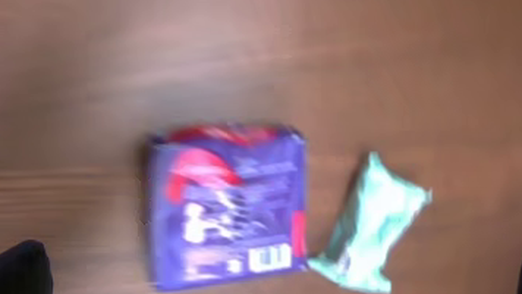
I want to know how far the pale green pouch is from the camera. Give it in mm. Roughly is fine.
462

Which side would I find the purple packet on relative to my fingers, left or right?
left

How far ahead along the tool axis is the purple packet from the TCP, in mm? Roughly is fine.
240

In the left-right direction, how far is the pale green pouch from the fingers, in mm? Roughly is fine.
right: 107

